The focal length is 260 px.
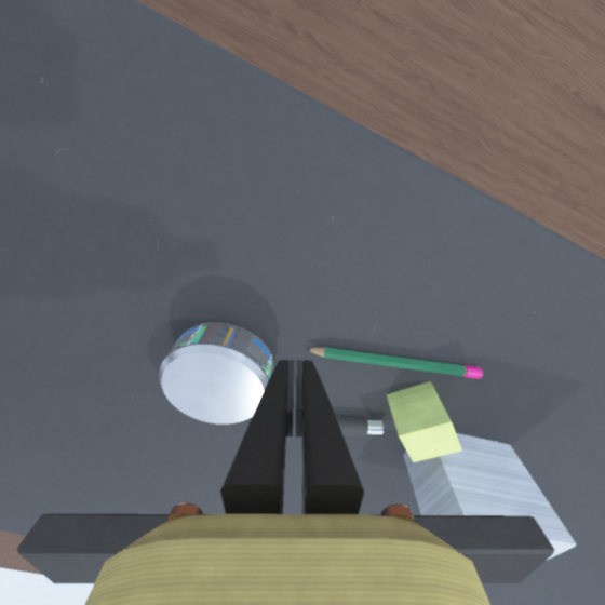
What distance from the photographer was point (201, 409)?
211 millimetres

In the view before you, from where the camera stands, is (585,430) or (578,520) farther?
(578,520)

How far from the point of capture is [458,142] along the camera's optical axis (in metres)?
0.745

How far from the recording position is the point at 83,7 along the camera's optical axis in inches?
4.85

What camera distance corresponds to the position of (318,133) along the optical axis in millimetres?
145

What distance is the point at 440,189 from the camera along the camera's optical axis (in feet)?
0.517

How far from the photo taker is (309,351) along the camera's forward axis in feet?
0.732

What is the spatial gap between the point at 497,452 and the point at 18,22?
45.5 cm

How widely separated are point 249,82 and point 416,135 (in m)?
0.781

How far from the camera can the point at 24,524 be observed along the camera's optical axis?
1.374ft

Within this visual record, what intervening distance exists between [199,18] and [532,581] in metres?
1.362

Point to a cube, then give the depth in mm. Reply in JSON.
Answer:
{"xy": [422, 422], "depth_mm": 210}

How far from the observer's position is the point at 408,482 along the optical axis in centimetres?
32.1

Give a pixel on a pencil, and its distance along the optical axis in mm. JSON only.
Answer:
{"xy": [398, 362], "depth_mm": 215}

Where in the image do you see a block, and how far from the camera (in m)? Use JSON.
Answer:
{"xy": [484, 487], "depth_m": 0.226}

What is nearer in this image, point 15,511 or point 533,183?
point 15,511

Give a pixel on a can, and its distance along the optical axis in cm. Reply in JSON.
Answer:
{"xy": [216, 373], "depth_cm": 19.1}

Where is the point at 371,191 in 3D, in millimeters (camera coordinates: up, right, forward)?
(67, 41, 159)

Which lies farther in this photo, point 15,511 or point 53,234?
point 15,511

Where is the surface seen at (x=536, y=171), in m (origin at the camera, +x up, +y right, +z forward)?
(0.384, 0.684, 0.775)

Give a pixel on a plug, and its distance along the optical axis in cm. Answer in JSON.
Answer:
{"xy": [360, 426], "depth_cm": 25.3}

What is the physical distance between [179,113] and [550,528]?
1.288 feet
